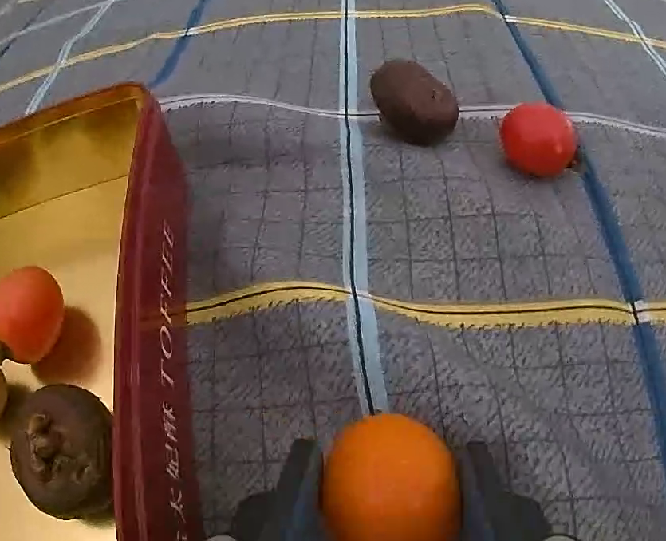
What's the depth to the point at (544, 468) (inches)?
4.9 inches
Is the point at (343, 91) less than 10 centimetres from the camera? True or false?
false
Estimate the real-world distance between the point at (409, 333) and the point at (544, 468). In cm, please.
5.8 centimetres
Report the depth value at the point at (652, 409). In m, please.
0.132 metres
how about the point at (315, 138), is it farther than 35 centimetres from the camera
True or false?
false
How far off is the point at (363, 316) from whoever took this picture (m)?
0.150 metres
